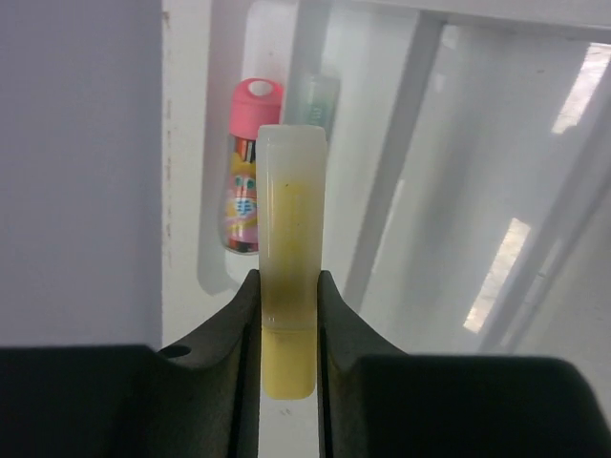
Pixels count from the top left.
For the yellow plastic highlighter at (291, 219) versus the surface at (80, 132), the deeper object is the surface at (80, 132).
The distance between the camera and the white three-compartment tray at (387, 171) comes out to 24 cm.
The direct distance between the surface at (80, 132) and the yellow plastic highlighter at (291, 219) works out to 35 cm.
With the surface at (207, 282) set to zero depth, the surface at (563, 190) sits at -19 cm.
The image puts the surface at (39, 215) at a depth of 38 cm.
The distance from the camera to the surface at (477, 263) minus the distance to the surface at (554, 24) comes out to 5 cm.
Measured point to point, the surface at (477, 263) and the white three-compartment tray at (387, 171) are 8 cm apart.
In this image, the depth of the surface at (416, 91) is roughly 21 cm.
